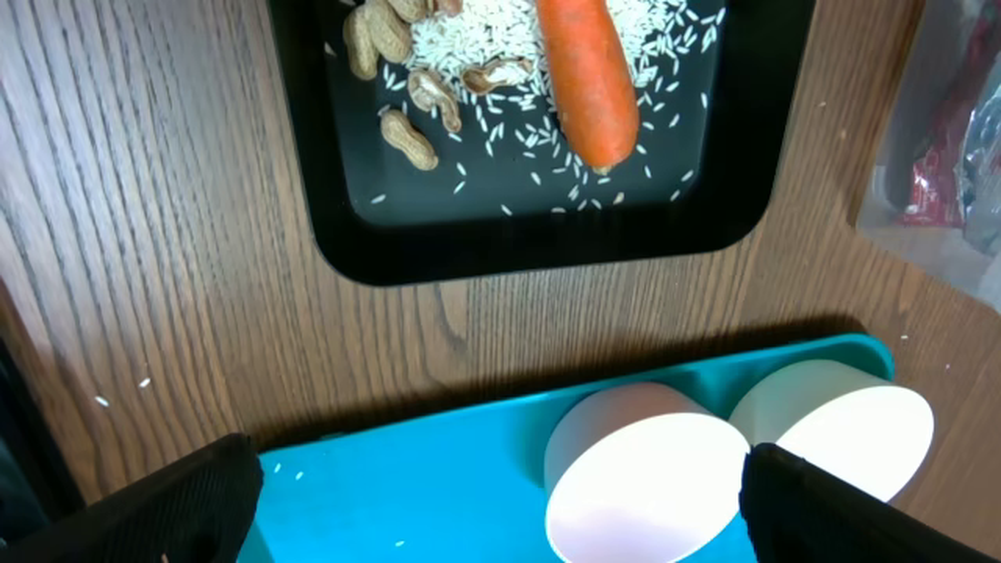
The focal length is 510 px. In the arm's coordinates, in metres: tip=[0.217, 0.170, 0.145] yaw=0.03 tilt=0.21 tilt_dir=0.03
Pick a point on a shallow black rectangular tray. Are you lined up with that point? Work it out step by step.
Shallow black rectangular tray: pixel (423, 241)
Where the gripper would land: (430, 213)
Offset right in the image: about -0.004 m
Offset up in the image: about -0.011 m
Image right, in the arm's axes = (cos(yaw), sin(yaw)) = (cos(0.03), sin(0.03)) = (1.000, 0.030)
Image up, in the arm's axes = (-sin(yaw), cos(yaw)) = (-0.030, 1.000)
Move = offset right * image right + offset up * image up = -0.004 * (1.000, 0.030) + (-0.011) * (-0.030, 1.000) = (-0.004, -0.011) m
Goal = tip + move = (0.217, 0.170) + (-0.004, -0.011) = (0.213, 0.159) m
Length of the move = sqrt((-0.004)^2 + (-0.011)^2) = 0.012 m
Lined up (within 0.02 m)? 0.012 < 0.02, so yes
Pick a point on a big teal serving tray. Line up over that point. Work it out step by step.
Big teal serving tray: pixel (418, 490)
Where the gripper would land: (430, 213)
Offset right in the image: about -0.016 m
Offset up in the image: about -0.171 m
Image right, in the arm's axes = (cos(yaw), sin(yaw)) = (cos(0.03), sin(0.03)) = (1.000, 0.030)
Image up, in the arm's axes = (-sin(yaw), cos(yaw)) = (-0.030, 1.000)
Move = offset right * image right + offset up * image up = -0.016 * (1.000, 0.030) + (-0.171) * (-0.030, 1.000) = (-0.011, -0.171) m
Goal = tip + move = (0.217, 0.170) + (-0.011, -0.171) = (0.206, -0.001) m
Length of the move = sqrt((-0.011)^2 + (-0.171)^2) = 0.171 m
Lined up to begin with (within 0.02 m)? 0.171 >= 0.02, so no
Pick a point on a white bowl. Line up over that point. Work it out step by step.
White bowl: pixel (846, 419)
Where the gripper would land: (430, 213)
Offset right in the image: about 0.221 m
Offset up in the image: about -0.118 m
Image right, in the arm's axes = (cos(yaw), sin(yaw)) = (cos(0.03), sin(0.03)) = (1.000, 0.030)
Image up, in the arm's axes = (-sin(yaw), cos(yaw)) = (-0.030, 1.000)
Move = offset right * image right + offset up * image up = 0.221 * (1.000, 0.030) + (-0.118) * (-0.030, 1.000) = (0.225, -0.111) m
Goal = tip + move = (0.217, 0.170) + (0.225, -0.111) = (0.442, 0.059) m
Length of the move = sqrt(0.225^2 + (-0.111)^2) = 0.251 m
Lined up to begin with (within 0.02 m)? 0.251 >= 0.02, so no
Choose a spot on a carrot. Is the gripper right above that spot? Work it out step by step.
Carrot: pixel (588, 68)
Where the gripper would land: (430, 213)
Offset right in the image: about 0.059 m
Offset up in the image: about 0.062 m
Image right, in the arm's axes = (cos(yaw), sin(yaw)) = (cos(0.03), sin(0.03)) = (1.000, 0.030)
Image up, in the arm's axes = (-sin(yaw), cos(yaw)) = (-0.030, 1.000)
Move = offset right * image right + offset up * image up = 0.059 * (1.000, 0.030) + 0.062 * (-0.030, 1.000) = (0.057, 0.064) m
Goal = tip + move = (0.217, 0.170) + (0.057, 0.064) = (0.274, 0.234) m
Length of the move = sqrt(0.057^2 + 0.064^2) = 0.086 m
Lined up (within 0.02 m)? 0.086 >= 0.02, so no
